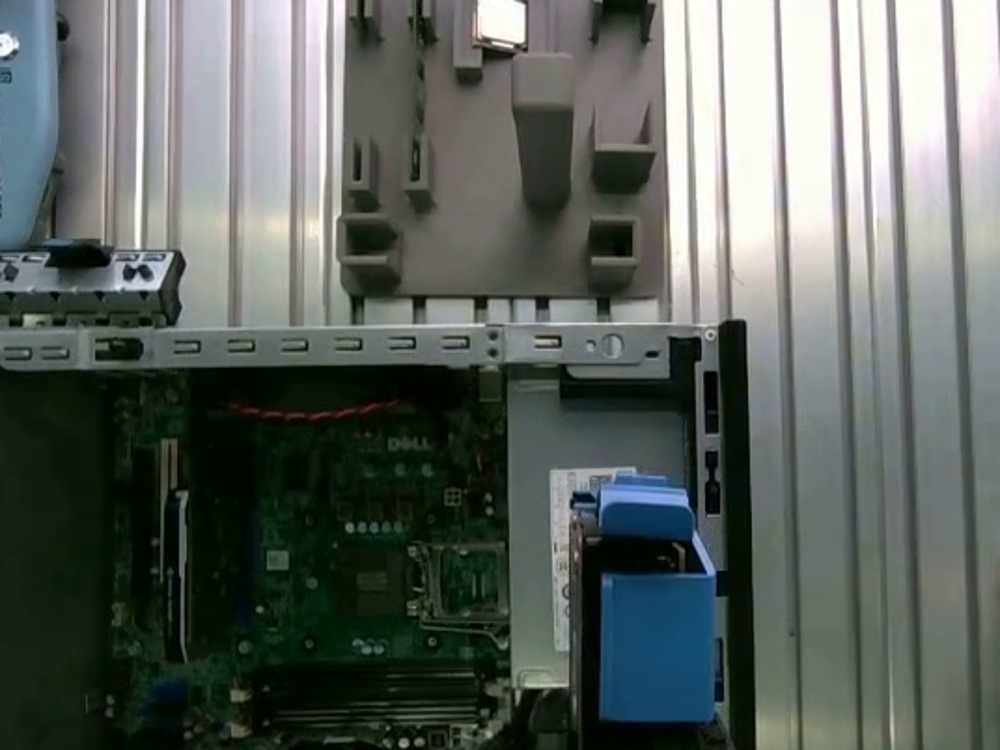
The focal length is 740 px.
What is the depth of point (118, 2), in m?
0.476
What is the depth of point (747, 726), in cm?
30.1
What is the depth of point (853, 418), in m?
0.479
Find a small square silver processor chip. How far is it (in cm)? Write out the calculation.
Pixel: (502, 15)
Endpoints: (474, 23), (527, 23)
Apparent span = 527 − 474 = 53 px
True span ≈ 3.3 cm
Distance from the camera = focal length × true span ÷ apparent span = 740 × 3.3 ÷ 53 = 46.1 cm
